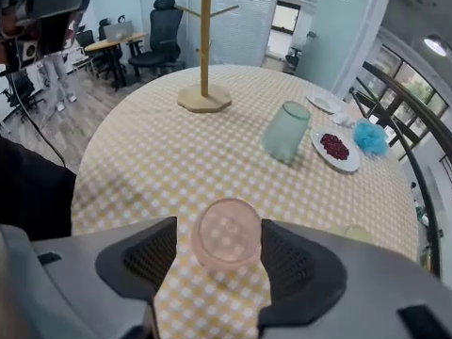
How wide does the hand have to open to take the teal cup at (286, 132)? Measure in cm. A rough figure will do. ~7 centimetres.
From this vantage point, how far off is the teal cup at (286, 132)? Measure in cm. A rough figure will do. ~24 centimetres.
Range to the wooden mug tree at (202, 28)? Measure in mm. ~256 millimetres.
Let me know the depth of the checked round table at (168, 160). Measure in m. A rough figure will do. ~0.25 metres.
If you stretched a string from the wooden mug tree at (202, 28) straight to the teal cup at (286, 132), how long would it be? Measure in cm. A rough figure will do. ~29 centimetres.
